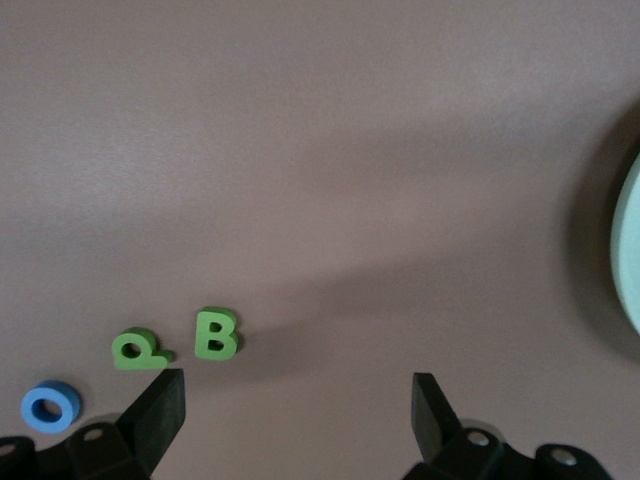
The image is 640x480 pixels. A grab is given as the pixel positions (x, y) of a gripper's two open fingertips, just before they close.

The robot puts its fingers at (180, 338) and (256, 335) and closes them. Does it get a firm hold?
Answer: Yes

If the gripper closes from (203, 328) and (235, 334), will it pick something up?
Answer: No

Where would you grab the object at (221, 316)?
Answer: [[181, 329], [257, 334]]

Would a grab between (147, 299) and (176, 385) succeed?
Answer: No

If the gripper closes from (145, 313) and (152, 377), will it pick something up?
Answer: Yes

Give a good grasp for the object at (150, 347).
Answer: [[141, 311], [147, 379]]

